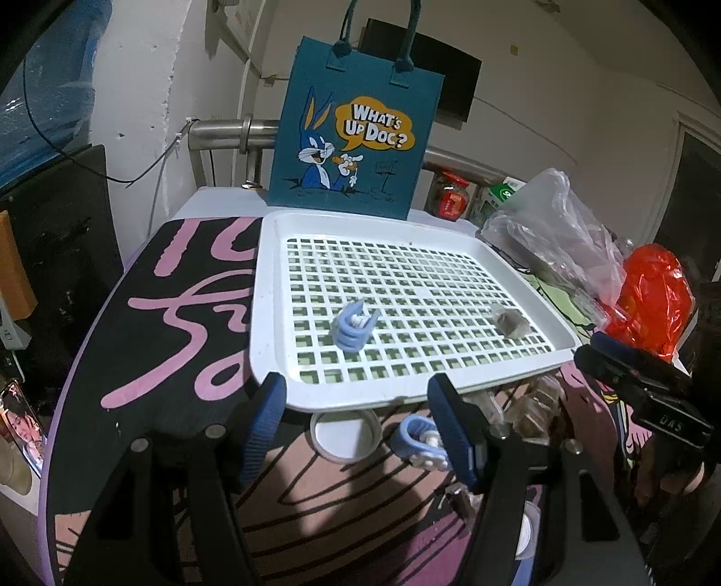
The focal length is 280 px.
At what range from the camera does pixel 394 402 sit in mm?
141

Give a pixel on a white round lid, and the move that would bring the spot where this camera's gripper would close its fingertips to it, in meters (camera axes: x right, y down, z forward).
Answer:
(344, 435), offset (-0.007, 0.043, 0.022)

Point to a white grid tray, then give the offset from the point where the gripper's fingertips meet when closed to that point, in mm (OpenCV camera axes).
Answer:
[270,315], offset (-55, -28, 40)

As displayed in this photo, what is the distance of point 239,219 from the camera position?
33.5 cm

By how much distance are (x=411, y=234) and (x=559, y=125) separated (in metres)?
2.443

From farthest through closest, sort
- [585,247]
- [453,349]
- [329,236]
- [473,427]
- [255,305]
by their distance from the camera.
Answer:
[585,247] → [329,236] → [453,349] → [255,305] → [473,427]

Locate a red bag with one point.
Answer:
(649,297)

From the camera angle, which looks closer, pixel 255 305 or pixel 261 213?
pixel 255 305

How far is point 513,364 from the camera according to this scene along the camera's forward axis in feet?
0.583

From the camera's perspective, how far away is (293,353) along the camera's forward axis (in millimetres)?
183

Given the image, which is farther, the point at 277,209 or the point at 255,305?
the point at 277,209

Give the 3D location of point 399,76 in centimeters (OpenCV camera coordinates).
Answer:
(7.1, -38.8, 34.9)

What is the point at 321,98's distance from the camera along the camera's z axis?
35.0 cm

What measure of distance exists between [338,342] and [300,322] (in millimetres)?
38

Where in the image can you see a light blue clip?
(354, 326)

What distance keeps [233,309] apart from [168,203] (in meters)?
0.300

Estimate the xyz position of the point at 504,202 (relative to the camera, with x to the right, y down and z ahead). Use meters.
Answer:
(0.319, -0.220, 0.508)

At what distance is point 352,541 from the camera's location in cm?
10.2

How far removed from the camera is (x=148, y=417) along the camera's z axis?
0.123 metres

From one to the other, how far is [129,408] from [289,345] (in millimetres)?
123

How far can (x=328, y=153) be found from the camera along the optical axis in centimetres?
41.4
